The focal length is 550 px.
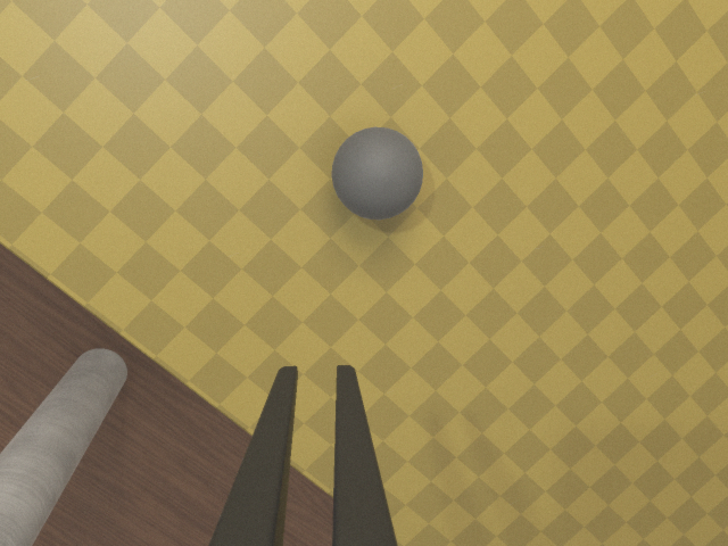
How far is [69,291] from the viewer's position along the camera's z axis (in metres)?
0.361

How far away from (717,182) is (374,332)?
28.0 centimetres

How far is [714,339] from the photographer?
451 mm

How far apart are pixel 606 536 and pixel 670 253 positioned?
25.8cm

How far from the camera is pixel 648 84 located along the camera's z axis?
38.5 centimetres

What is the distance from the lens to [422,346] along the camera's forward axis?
1.348ft

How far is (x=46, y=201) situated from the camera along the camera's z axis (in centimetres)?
34.4

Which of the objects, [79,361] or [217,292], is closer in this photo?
[217,292]

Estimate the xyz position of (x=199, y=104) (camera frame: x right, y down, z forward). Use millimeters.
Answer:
(-102, -105, 343)

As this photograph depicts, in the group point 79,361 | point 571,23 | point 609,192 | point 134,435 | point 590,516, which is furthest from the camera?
point 134,435

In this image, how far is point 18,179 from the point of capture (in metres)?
0.338

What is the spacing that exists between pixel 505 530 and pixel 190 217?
36.3 centimetres

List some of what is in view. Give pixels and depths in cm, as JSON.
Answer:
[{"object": "ball", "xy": [377, 173], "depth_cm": 31.5}]

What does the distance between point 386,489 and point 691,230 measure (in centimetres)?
31.0

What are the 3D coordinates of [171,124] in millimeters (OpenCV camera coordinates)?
(-120, -92, 343)

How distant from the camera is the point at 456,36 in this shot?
35.6 cm

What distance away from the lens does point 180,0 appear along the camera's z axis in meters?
0.326

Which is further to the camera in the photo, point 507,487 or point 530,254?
point 507,487
